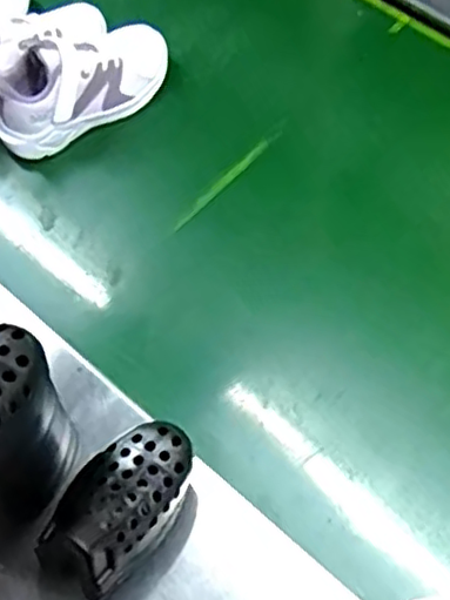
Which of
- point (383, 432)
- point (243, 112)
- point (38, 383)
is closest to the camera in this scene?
point (38, 383)

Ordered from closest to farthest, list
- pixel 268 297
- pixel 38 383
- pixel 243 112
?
pixel 38 383 < pixel 268 297 < pixel 243 112

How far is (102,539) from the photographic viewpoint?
481mm

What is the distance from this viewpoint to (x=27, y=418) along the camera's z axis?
1.545ft

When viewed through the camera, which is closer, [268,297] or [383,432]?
[383,432]

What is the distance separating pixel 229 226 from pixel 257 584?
1.327 ft

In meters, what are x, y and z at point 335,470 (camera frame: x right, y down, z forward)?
(0.098, 0.152, 0.620)

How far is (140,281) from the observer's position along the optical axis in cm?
73.4

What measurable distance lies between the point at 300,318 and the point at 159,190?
8.32 inches

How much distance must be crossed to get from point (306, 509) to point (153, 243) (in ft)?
1.025

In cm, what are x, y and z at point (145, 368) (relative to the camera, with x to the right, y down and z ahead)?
(-7.8, 6.7, 70.6)

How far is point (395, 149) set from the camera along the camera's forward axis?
747mm

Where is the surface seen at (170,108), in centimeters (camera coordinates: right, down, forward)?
(-6.0, -21.7, 81.6)

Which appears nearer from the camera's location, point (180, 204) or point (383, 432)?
point (383, 432)

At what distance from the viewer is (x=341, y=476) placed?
0.618 meters

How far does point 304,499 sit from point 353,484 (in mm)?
45

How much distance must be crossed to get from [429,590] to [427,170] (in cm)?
41.3

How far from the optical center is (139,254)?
74.7cm

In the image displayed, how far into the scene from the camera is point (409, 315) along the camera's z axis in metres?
0.667

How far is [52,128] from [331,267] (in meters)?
0.334

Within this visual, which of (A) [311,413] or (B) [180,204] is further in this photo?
(B) [180,204]

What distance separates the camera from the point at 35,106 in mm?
750

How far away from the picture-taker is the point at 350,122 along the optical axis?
769mm
